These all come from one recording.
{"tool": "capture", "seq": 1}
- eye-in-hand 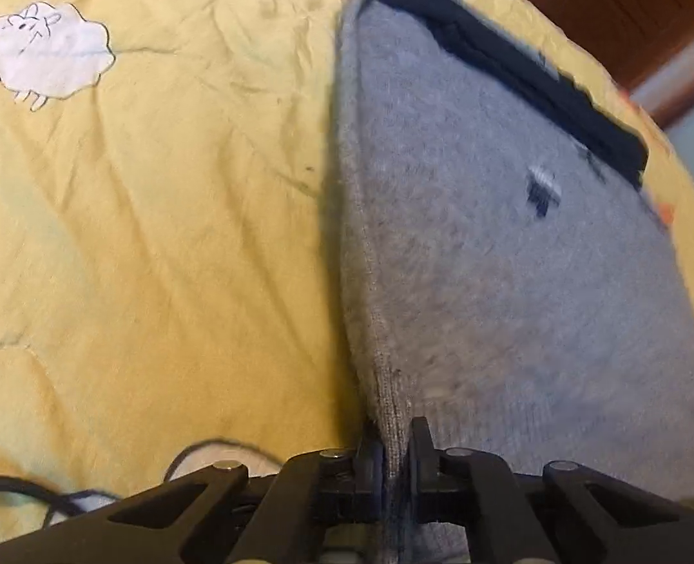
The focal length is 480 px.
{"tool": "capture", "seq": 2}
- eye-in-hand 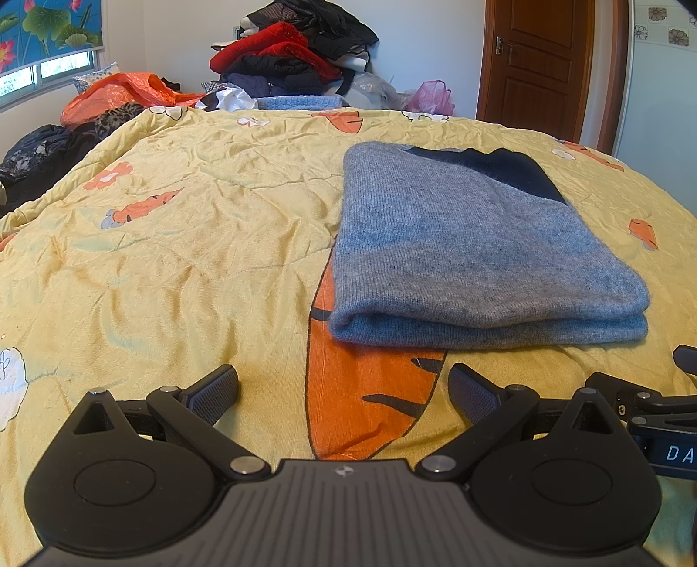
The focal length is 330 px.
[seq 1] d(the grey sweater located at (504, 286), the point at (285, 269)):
4.6 inches
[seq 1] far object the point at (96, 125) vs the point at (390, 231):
the point at (390, 231)
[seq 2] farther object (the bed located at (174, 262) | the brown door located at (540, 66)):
the brown door
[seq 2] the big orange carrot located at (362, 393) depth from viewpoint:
5.6 inches
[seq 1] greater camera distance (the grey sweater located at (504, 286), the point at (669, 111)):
the point at (669, 111)
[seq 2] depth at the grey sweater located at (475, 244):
7.4 inches
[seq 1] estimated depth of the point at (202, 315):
5.8 inches
